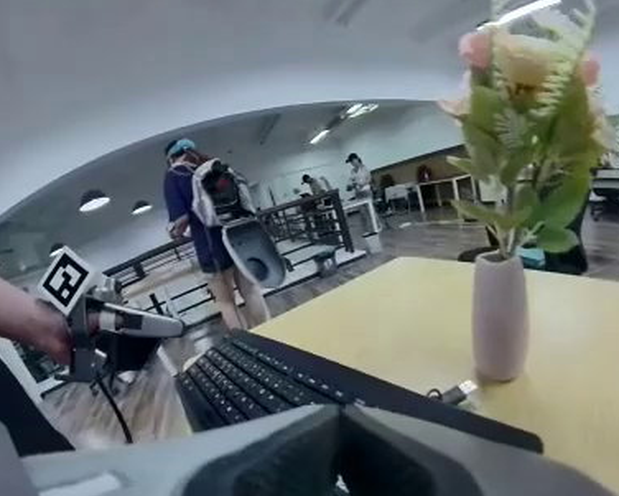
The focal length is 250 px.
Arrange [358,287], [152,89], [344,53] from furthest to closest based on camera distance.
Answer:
[344,53], [152,89], [358,287]

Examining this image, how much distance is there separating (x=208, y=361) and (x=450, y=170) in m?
6.129

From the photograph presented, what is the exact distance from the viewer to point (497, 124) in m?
0.116

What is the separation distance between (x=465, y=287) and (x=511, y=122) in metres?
0.361

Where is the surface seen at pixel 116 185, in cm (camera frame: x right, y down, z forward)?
(-349.9, -120.9, 402.7)

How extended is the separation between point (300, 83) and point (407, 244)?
269.6cm

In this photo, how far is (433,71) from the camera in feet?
12.788

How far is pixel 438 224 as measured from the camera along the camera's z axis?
412.9 cm

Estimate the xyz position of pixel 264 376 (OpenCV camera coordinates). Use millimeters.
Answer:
(-56, 148, 267)

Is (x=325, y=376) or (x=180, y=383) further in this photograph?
(x=180, y=383)

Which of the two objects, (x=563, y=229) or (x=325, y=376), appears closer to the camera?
(x=563, y=229)

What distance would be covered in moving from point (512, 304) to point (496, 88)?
0.534 ft

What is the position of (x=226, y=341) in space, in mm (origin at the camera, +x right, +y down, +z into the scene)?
(-141, 152, 390)

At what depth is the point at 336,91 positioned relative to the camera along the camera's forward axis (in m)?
3.335

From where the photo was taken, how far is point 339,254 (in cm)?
352.6

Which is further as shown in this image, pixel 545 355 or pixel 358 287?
pixel 358 287

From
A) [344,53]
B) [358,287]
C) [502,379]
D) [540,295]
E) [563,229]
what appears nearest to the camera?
[563,229]

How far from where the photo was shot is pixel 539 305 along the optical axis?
268mm

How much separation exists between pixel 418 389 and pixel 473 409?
0.061m

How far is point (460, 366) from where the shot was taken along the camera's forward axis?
0.227 metres

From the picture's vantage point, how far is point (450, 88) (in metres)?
4.006

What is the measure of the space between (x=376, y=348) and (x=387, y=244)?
3700 mm

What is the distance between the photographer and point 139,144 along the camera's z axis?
2510mm
